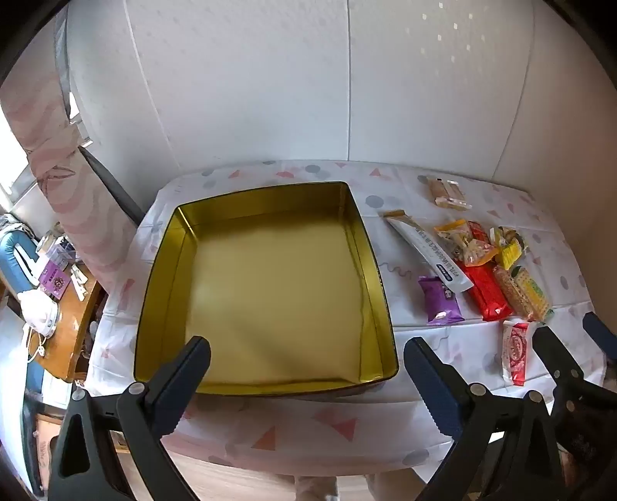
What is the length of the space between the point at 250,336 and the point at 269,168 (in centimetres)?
34.0

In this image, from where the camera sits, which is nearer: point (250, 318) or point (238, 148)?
point (250, 318)

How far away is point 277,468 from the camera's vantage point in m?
0.18

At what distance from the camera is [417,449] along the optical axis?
175 mm

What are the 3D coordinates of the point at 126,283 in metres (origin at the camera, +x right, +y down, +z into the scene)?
(-0.308, 0.027, 0.318)

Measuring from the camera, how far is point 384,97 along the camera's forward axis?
0.34 meters

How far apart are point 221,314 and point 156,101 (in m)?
0.45

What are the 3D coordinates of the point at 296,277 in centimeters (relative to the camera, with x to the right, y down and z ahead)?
(-1.3, 1.3, 30.5)

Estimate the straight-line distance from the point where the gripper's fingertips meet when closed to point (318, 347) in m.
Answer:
0.13

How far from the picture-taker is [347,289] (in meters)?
0.29

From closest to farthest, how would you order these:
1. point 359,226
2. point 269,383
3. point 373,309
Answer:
point 269,383, point 373,309, point 359,226

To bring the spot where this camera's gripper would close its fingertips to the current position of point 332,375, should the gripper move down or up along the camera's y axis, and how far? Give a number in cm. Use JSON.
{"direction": "down", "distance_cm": 8.1}

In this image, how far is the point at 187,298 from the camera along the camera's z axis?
295 millimetres

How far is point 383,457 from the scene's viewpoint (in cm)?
17.5

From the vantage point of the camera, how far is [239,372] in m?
0.24

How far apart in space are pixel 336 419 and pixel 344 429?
1.5 cm

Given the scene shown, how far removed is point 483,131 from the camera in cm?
34.2

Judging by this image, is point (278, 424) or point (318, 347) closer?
point (278, 424)

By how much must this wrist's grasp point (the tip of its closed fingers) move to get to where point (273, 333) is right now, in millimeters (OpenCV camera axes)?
(-38, 42, 133)

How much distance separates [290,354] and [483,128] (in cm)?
57.2

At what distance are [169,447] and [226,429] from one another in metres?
0.09

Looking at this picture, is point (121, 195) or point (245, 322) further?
point (121, 195)

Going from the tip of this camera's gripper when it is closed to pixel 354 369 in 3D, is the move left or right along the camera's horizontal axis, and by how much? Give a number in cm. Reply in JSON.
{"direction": "right", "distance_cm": 5.2}

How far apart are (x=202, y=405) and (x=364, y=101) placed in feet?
1.74

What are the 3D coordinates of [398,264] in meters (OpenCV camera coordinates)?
(0.125, -0.004, 0.307)

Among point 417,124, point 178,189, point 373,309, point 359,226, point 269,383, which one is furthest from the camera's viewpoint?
point 178,189

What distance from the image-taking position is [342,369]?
23.6 cm
